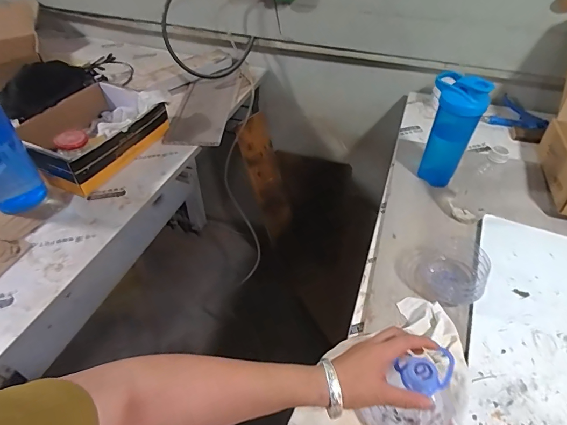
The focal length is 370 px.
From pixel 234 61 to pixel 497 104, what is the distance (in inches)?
32.31

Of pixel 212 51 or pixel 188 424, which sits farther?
pixel 212 51

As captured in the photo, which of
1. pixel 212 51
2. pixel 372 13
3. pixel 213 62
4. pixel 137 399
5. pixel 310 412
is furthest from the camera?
pixel 212 51

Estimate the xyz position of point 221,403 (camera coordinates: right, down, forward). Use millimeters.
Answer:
(-63, 194, 372)

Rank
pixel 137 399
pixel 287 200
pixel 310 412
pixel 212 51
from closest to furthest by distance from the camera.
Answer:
1. pixel 137 399
2. pixel 310 412
3. pixel 212 51
4. pixel 287 200

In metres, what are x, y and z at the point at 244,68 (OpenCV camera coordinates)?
(-0.133, -0.490, 1.245)

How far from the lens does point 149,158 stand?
3.075 ft

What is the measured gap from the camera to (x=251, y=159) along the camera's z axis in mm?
1406

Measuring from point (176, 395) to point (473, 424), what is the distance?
382 millimetres

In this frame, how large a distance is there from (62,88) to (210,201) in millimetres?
885

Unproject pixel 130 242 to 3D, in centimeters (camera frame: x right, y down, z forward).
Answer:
(-51.8, 10.2, 124.0)

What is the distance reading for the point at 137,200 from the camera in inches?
32.19

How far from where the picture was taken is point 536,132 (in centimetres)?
96.0

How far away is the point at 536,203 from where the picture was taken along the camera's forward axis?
2.550ft

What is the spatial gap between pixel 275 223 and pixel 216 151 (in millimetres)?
402

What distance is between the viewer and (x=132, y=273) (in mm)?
1769

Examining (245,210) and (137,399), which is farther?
(245,210)

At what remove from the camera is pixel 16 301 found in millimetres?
638

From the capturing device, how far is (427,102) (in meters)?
1.101

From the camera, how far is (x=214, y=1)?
3.713ft

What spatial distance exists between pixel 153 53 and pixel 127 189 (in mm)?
806

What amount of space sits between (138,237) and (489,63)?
47.85 inches

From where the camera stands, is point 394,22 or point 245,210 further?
point 245,210
